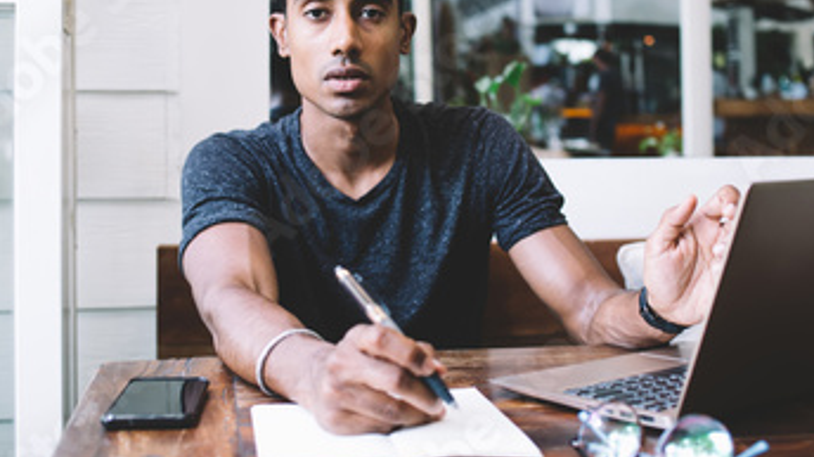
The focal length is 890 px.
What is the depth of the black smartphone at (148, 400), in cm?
88.8
